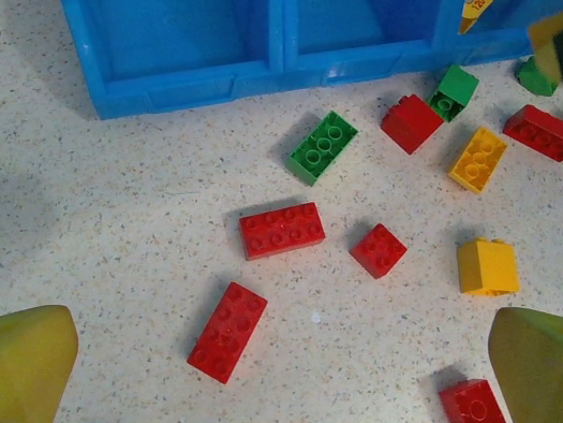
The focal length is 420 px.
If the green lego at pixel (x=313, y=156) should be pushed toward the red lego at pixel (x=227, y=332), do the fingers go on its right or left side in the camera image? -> right
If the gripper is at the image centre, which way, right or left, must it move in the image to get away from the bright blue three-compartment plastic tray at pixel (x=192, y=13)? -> right
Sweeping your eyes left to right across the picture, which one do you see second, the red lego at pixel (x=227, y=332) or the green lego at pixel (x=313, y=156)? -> the green lego
